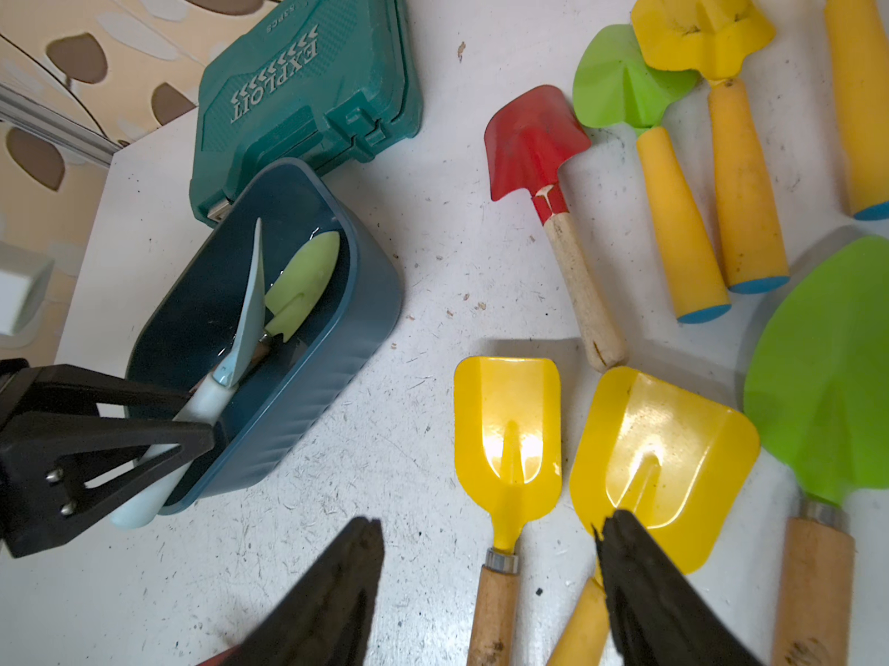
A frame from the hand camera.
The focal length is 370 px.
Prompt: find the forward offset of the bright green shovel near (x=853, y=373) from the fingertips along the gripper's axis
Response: around 0.078 meters

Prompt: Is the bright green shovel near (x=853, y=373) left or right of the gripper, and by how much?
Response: right 0.163 meters

